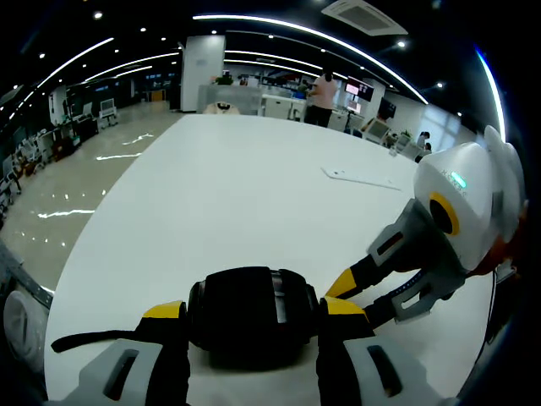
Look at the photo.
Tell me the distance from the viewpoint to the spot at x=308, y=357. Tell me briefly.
Depth: 11.7 cm.
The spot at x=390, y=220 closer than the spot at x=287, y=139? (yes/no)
yes
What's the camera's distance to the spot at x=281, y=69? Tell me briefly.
476.8 cm, roughly.
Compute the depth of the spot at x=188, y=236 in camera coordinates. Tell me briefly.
Somewhere near 20.2 cm.
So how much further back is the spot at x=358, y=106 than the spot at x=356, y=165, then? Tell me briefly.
The spot at x=358, y=106 is 236.1 cm farther back.
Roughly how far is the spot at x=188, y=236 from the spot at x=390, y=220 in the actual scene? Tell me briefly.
Somewhere around 36.3 cm.
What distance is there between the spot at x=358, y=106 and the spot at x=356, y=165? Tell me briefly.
361.1 cm
